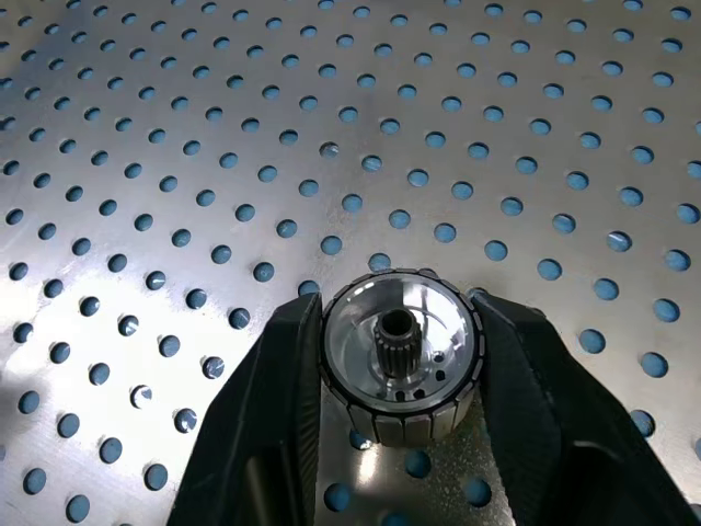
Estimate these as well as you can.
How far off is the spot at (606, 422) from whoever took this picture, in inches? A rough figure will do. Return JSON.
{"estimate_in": 2}
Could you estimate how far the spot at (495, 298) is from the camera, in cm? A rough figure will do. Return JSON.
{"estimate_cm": 9}
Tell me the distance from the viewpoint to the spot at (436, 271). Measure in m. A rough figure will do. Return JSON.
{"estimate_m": 0.13}
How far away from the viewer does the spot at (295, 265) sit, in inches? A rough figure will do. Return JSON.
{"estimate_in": 5}
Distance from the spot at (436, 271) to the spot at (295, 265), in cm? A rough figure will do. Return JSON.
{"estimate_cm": 4}
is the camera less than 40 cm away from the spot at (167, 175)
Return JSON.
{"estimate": true}
